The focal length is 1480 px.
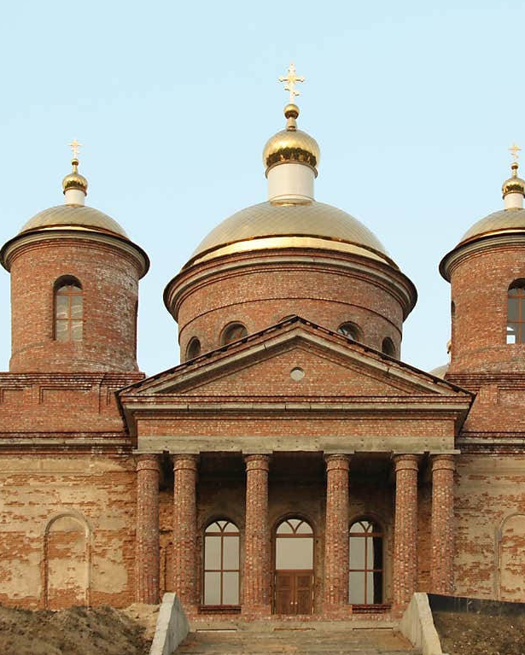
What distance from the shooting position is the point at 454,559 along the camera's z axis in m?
37.0

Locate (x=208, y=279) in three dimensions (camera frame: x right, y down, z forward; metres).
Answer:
(-1.58, -1.40, 43.59)

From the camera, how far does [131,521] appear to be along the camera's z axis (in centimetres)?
3797

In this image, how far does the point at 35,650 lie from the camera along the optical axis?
25204mm

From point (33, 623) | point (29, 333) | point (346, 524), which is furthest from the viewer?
point (29, 333)

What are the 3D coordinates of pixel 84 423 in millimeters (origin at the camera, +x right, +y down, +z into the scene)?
(-4714, 2527, 39279)

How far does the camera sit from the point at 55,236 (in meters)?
41.9

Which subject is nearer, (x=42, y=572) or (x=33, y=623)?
(x=33, y=623)

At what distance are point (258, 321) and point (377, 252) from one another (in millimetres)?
4323

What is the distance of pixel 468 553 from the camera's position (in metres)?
37.7

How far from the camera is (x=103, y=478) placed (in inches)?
1514

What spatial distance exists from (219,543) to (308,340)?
19.0ft

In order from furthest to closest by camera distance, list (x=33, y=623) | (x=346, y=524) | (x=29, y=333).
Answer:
(x=29, y=333)
(x=346, y=524)
(x=33, y=623)

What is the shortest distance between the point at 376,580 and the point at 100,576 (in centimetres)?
699

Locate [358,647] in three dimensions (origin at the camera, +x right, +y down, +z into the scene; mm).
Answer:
(1874, 6278, 28996)

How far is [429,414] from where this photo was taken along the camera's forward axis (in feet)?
116

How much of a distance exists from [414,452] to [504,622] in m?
6.50

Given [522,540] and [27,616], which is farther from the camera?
[522,540]

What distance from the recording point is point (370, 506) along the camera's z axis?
37616mm

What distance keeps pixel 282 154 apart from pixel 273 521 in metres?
13.4

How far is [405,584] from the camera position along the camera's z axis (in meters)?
34.2

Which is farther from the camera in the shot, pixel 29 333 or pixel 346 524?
pixel 29 333

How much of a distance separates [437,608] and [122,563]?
1061cm
